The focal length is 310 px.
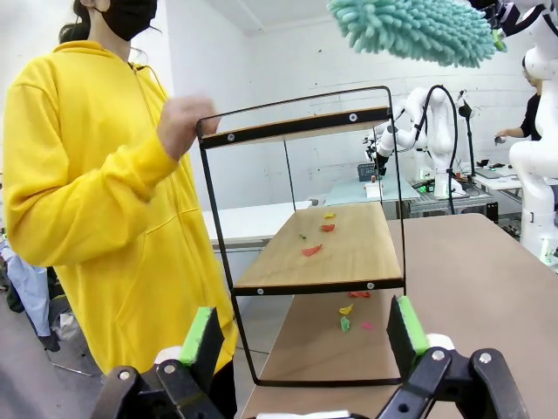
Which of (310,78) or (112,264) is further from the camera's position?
(310,78)

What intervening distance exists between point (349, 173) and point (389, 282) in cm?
329.1

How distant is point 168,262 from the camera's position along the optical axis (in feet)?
1.676

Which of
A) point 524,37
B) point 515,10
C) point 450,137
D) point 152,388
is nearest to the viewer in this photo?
point 152,388

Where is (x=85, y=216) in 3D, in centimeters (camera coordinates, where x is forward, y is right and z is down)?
(34.0, -25.1, -1.1)

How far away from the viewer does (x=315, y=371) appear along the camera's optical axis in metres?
0.421

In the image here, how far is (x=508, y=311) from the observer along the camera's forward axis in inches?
17.28

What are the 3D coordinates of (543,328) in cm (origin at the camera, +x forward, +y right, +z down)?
(36.3, 41.4, 16.5)

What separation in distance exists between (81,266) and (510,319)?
27.12 inches

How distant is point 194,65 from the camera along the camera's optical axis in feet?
6.792

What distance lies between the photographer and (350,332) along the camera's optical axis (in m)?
0.503

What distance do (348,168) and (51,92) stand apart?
334.7cm

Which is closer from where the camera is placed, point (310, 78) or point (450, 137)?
point (450, 137)

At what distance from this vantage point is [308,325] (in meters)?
0.547

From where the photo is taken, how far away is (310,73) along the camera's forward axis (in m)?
3.232

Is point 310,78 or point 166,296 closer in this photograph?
point 166,296

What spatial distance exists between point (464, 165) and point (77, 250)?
298.1cm

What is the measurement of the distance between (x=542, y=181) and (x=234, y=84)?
108.58 inches

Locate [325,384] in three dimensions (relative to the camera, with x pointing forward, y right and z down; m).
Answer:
(0.385, 0.054, 0.213)

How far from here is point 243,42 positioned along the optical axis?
3104 millimetres

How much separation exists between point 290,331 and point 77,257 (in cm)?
36.8

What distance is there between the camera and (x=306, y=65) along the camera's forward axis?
10.537 ft

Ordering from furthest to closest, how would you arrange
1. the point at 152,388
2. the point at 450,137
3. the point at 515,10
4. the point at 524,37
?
1. the point at 524,37
2. the point at 450,137
3. the point at 515,10
4. the point at 152,388
